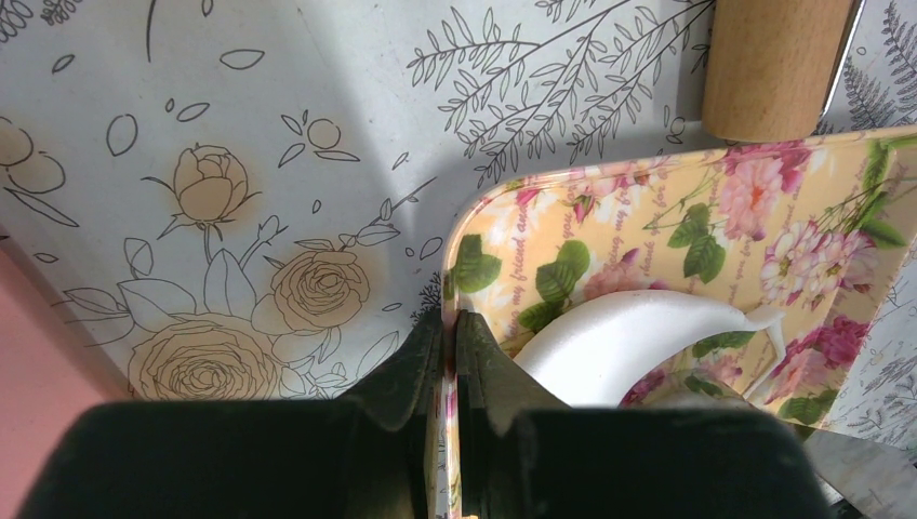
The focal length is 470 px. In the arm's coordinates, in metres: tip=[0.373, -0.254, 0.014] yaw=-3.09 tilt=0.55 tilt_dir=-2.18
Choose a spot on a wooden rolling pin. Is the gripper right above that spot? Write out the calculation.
Wooden rolling pin: at (774, 45)
Where the gripper would land: (451, 319)
Offset right in the picture ≈ 0.079 m
Offset up in the picture ≈ 0.081 m
Picture right, in the arm's axes = (cos(yaw), sin(yaw)) = (cos(-3.09), sin(-3.09)) = (-0.999, -0.052)
Picture up, in the arm's axes = (-sin(yaw), cos(yaw)) = (0.052, -0.999)
Move = offset right × picture right + offset up × picture up = 0.079 × (-0.999, -0.052) + 0.081 × (0.052, -0.999) = (-0.075, -0.085) m
New position = tip + move = (0.373, -0.254) + (-0.075, -0.085) = (0.298, -0.339) m
Length of the move = √((-0.075)² + (-0.085)²) = 0.113 m
Lined up (within 0.02 m)? 0.113 ≥ 0.02, so no
